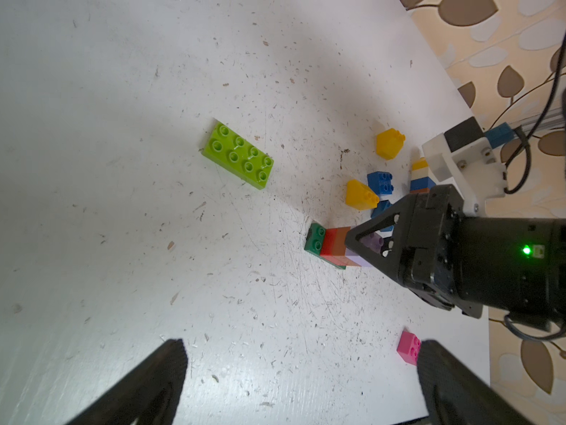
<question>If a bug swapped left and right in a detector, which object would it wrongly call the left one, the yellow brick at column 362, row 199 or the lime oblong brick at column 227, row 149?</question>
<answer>the yellow brick</answer>
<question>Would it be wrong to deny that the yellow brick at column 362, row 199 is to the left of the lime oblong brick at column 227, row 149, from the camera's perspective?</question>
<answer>no</answer>
